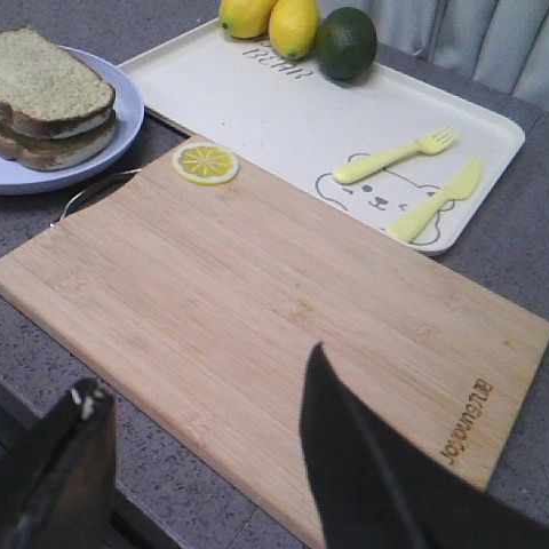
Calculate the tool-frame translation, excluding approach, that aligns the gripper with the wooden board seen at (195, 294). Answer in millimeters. Left by 4mm, then down by 87mm.
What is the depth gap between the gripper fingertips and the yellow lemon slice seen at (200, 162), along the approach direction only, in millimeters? Roughly 387mm.
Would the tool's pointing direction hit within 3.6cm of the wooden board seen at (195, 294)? Nope.
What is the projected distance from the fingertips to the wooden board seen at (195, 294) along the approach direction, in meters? Roughly 0.26m.
